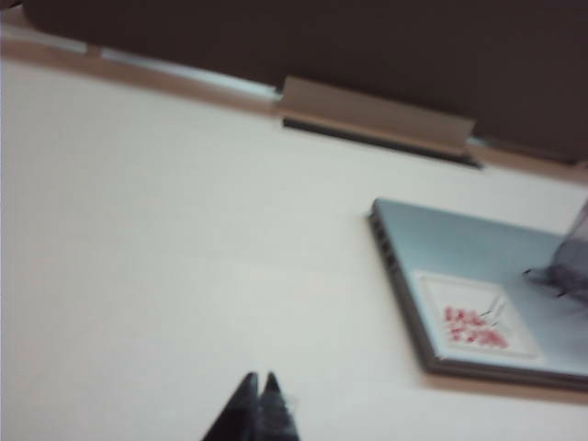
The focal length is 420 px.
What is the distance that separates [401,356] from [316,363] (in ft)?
0.233

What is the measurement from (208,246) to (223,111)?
0.343 metres

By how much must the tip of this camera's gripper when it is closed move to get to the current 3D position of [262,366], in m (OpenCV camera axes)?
(-0.017, 0.058, 0.183)

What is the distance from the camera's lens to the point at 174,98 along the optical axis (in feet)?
2.086

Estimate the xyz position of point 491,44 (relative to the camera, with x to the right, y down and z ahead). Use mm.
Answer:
(332, -310, 733)

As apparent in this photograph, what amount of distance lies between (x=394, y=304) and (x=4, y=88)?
20.82 inches

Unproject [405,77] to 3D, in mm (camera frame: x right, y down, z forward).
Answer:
(188, -261, 759)

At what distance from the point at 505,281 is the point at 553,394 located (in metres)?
0.111

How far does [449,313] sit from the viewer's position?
343 millimetres

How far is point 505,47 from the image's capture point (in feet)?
2.421

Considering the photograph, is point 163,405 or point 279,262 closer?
point 163,405

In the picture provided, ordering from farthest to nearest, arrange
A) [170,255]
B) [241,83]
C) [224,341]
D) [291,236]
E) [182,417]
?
[241,83] → [291,236] → [170,255] → [224,341] → [182,417]

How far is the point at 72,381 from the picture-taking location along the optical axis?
0.236 meters

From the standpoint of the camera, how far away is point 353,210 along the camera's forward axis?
1.610ft

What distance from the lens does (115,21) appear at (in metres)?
0.667

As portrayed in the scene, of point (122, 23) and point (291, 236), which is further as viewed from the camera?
point (122, 23)

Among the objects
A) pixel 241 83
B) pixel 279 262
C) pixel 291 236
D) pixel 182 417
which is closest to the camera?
pixel 182 417

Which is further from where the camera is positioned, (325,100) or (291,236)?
(325,100)

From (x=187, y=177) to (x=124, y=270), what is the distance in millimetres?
160

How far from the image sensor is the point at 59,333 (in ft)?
0.846

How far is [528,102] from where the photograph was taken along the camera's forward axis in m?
0.808

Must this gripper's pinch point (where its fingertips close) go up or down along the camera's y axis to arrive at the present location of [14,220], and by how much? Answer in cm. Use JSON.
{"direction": "up", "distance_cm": 3.9}

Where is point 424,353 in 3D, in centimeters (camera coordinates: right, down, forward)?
(9.3, 10.0, 31.8)

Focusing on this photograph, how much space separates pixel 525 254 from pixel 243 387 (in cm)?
46.1

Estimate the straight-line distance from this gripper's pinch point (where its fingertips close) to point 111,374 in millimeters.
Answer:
189

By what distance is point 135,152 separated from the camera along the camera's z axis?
468 millimetres

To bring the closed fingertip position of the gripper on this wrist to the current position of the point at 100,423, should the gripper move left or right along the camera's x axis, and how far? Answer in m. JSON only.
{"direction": "left", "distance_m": 0.097}
